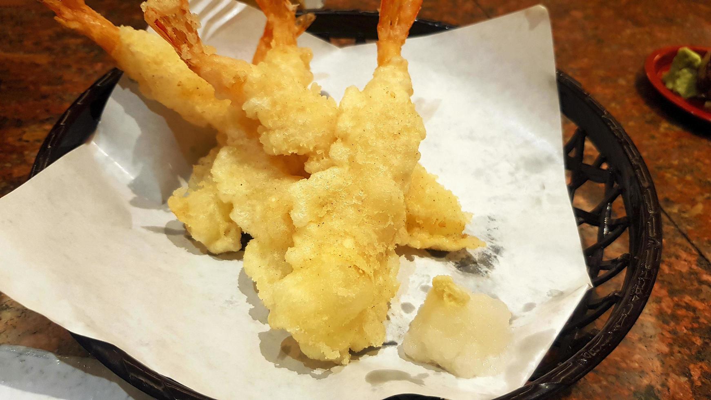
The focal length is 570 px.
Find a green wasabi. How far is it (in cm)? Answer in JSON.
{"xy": [683, 73], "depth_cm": 28.4}
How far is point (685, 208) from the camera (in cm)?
23.9
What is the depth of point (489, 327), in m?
0.162
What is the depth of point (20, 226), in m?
0.158
